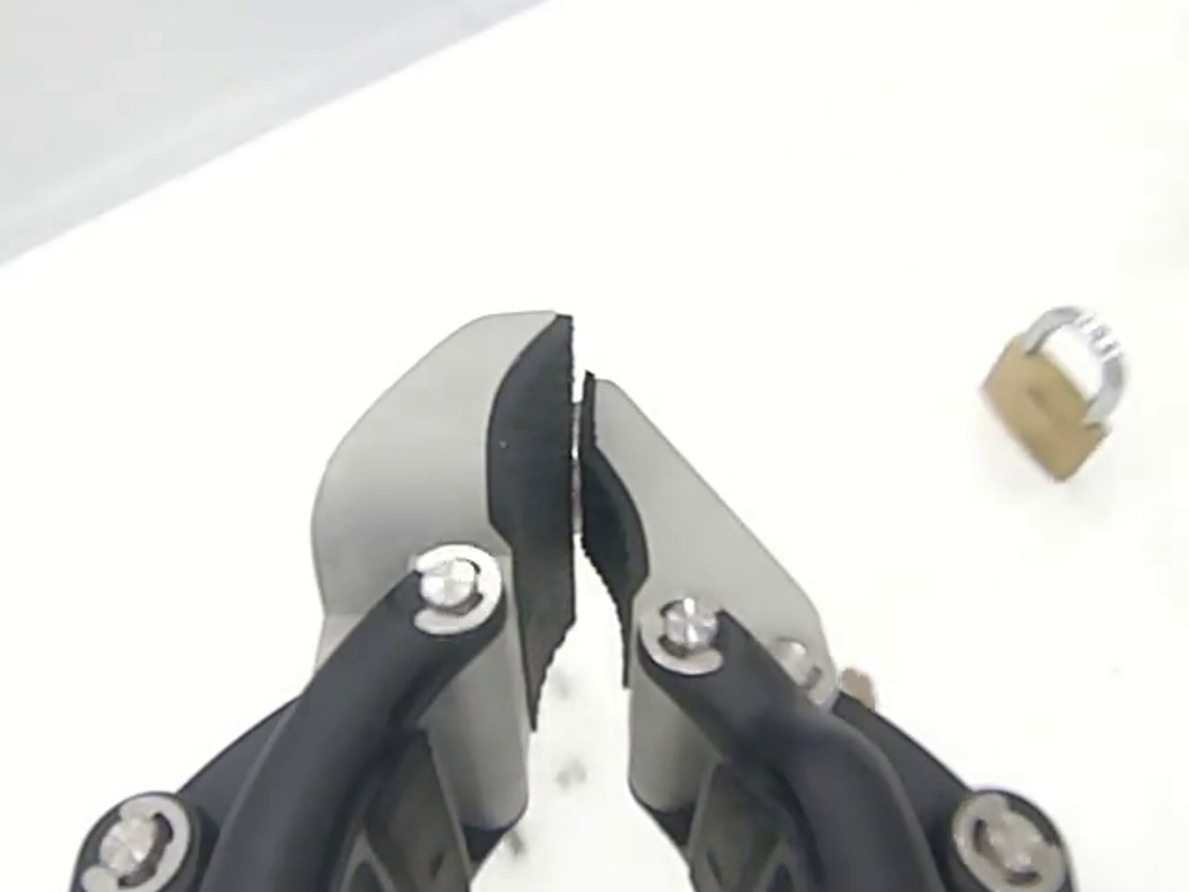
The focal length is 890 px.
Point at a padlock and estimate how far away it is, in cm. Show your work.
Location: (1058, 398)
Endpoints: (1014, 336), (1108, 430)
Size in the image = √((1108 − 1014)² + (430 − 336)²) = 133 px
Actual size ≈ 4.3 cm
Depth = focal length × actual size / size in the image = 890 × 4.3 / 133 = 28.8 cm
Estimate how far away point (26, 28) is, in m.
1.44
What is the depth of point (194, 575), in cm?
31.8
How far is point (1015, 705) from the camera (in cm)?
27.9
